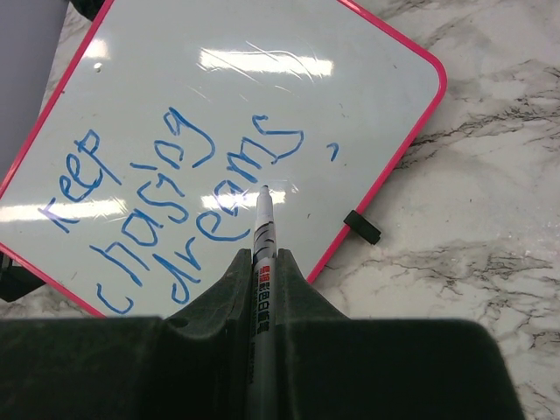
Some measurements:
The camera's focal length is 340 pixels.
Q: Is it more than 20 centimeters from the camera to the spot at pixel (478,221)?
A: yes
Q: camera-to-spot at pixel (52,153) minus camera-to-spot at pixel (118,387)? Report lengths in centimetres.
A: 27.0 centimeters
Q: Give me the range from the camera to the spot at pixel (374,310). Report lengths in centimetres.
A: 29.3 centimeters
Q: depth from camera for the spot at pixel (423,76)
Report lengths in centimetres.
A: 27.5 centimeters
Q: For this image, determine the depth of the spot at pixel (349,157). Report lengths in centimetres.
A: 28.5 centimeters
Q: How far is the spot at pixel (123,269) from where the picture was taken? Report lengths in centimetres.
A: 30.6 centimeters
